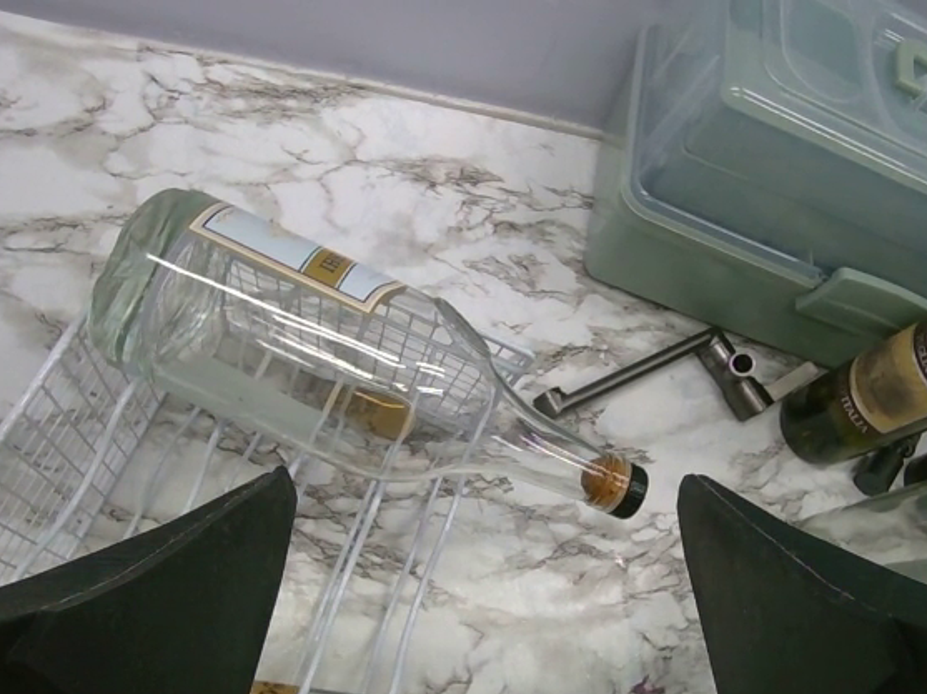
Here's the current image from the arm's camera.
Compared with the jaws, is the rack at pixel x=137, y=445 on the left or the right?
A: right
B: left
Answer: B
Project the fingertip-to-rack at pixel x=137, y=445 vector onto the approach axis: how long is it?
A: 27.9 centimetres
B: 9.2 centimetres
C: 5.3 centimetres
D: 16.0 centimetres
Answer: D
